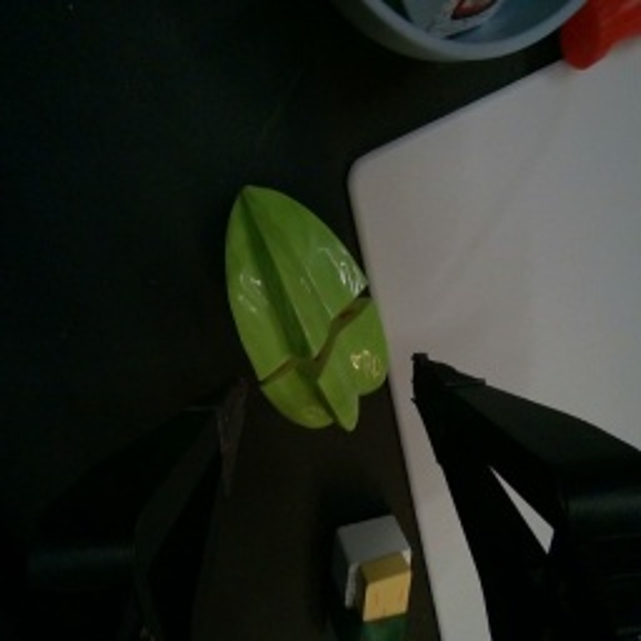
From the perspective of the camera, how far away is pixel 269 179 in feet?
0.500

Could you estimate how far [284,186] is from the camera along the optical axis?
154 mm

